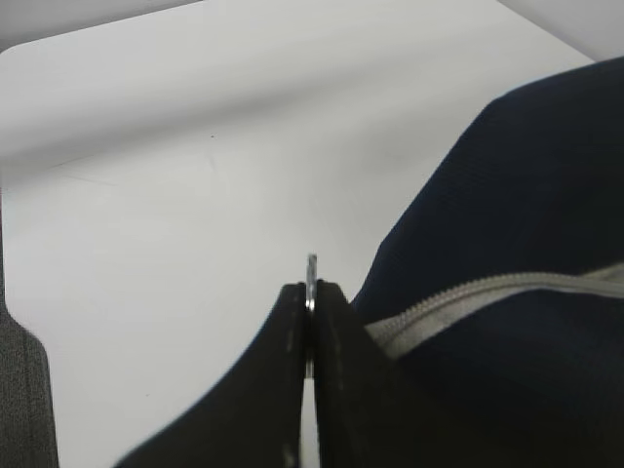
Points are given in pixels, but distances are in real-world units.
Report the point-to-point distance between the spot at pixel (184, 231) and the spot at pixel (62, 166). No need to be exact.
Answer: about 16 centimeters
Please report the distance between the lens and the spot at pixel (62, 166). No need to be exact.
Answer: about 46 centimeters
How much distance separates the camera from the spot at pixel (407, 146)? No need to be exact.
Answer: about 46 centimeters
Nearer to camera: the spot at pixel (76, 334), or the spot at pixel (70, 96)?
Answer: the spot at pixel (76, 334)
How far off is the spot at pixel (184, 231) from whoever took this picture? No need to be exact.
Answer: about 40 centimeters
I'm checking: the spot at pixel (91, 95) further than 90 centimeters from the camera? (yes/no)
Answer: no
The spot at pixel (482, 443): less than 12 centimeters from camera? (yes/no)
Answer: yes
